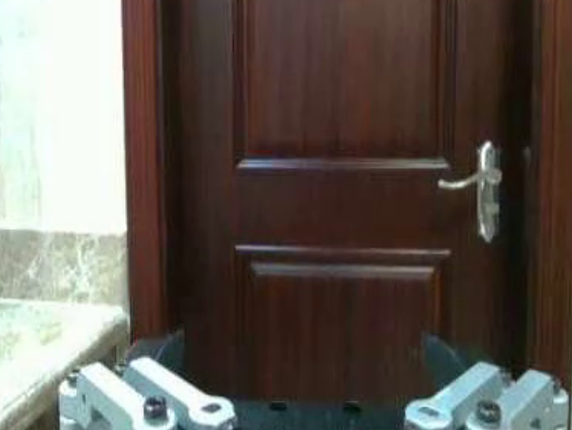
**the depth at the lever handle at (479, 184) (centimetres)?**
97.7 cm

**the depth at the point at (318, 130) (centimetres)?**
101.5 cm

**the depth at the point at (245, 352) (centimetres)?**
106.8 cm

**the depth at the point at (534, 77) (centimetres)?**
87.7 cm

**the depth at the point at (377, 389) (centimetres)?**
104.3 cm

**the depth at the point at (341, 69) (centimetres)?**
100.2 cm

